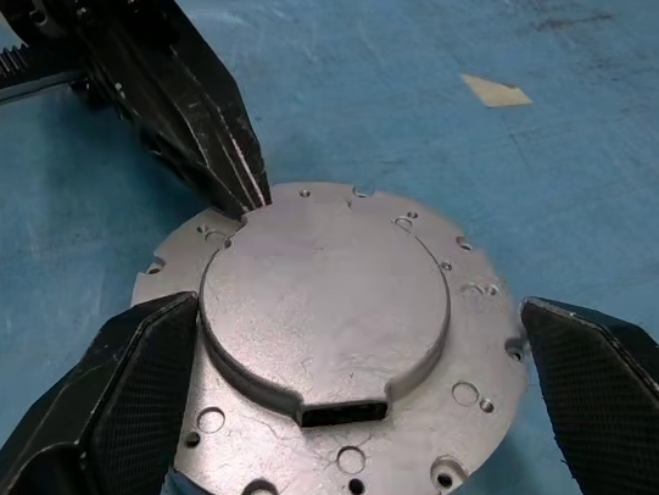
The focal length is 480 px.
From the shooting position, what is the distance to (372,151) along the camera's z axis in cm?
20.4

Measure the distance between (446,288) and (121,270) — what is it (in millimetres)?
108

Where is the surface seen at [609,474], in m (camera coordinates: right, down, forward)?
(0.043, 0.035, 0.074)

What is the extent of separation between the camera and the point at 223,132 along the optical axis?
12.9 cm

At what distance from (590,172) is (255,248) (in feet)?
0.544

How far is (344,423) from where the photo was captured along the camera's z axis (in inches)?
3.39

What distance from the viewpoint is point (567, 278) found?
17.4cm

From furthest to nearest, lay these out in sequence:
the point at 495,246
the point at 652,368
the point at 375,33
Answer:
1. the point at 375,33
2. the point at 495,246
3. the point at 652,368

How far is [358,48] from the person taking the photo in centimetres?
25.0

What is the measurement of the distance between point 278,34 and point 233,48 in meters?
0.027

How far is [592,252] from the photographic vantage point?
182mm

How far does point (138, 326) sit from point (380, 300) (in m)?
0.047

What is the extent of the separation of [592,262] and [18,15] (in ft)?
0.675

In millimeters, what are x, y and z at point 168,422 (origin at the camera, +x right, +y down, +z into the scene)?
(-27, 30, 80)

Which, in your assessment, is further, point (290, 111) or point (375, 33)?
point (375, 33)

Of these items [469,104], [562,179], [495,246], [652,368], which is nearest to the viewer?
[652,368]

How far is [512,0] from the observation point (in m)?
0.299

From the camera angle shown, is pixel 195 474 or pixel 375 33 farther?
pixel 375 33

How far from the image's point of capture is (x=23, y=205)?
0.549 ft

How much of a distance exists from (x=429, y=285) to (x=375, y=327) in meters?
0.016

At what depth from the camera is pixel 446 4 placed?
0.288 metres

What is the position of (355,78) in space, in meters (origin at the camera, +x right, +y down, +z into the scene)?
(0.012, -0.081, 0.233)

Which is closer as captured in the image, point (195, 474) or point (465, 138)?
point (195, 474)
